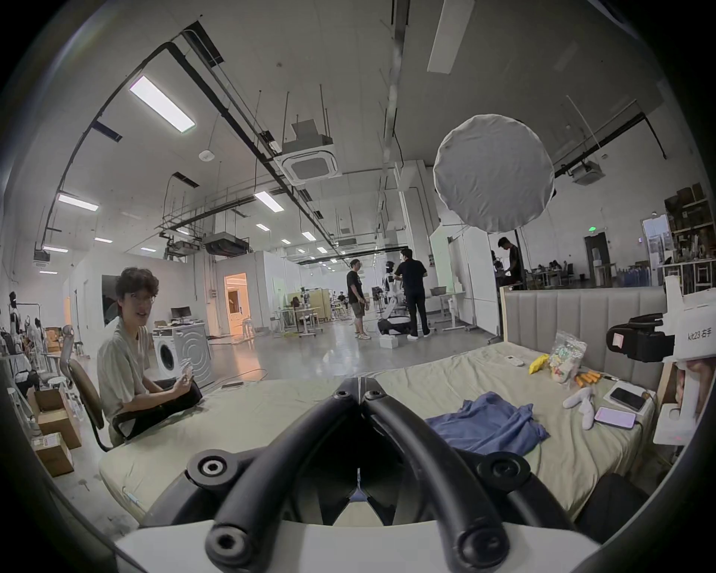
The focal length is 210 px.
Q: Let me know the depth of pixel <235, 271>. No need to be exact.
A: Approx. 709 cm.
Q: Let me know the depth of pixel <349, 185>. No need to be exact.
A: Approx. 743 cm.
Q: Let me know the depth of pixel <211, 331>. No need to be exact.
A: Approx. 636 cm.
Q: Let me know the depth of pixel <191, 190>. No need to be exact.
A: Approx. 530 cm.
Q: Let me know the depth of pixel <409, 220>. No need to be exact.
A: Approx. 639 cm.
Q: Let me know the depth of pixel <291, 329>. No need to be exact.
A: Approx. 665 cm.
